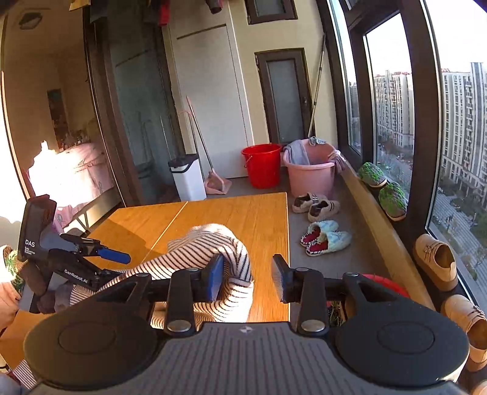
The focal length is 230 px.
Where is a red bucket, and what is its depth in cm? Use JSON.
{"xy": [262, 166], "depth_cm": 179.1}
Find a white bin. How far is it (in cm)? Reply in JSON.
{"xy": [187, 179], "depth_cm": 169.1}
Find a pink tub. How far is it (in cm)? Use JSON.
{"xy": [310, 173], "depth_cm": 148.5}
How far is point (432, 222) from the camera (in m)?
0.680
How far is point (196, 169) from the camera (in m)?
1.746
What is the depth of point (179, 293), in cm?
7.4
